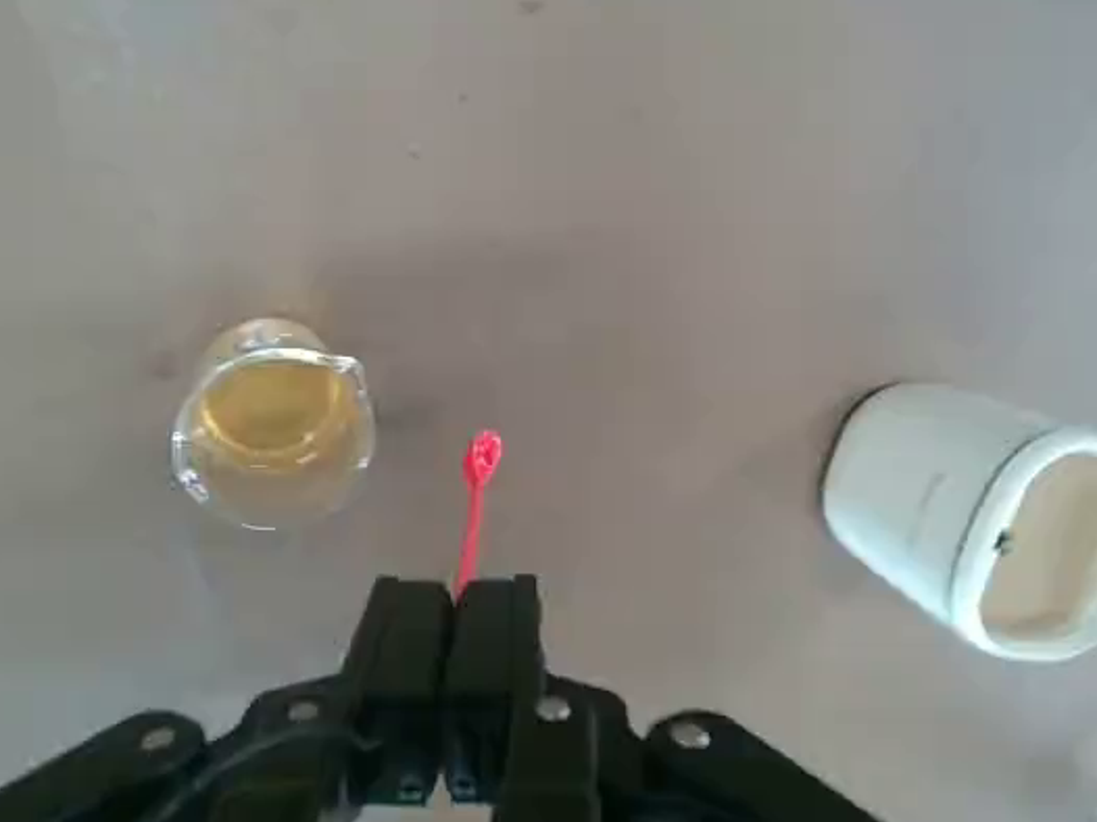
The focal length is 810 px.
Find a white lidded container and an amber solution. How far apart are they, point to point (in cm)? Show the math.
White lidded container: pixel (991, 524), depth ≈ 41.6 cm
Amber solution: pixel (267, 422), depth ≈ 40.0 cm
Offset across the image ≈ 37.4 cm
Depth offset = 41.6 - 40.0 = 1.6 cm
Distance = sqrt(offset across the image^2 + depth offset^2) = sqrt(37.4^2 + 1.6^2) = 37.4 cm
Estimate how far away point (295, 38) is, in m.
0.377
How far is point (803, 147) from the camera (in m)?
0.472
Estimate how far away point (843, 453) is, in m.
0.522
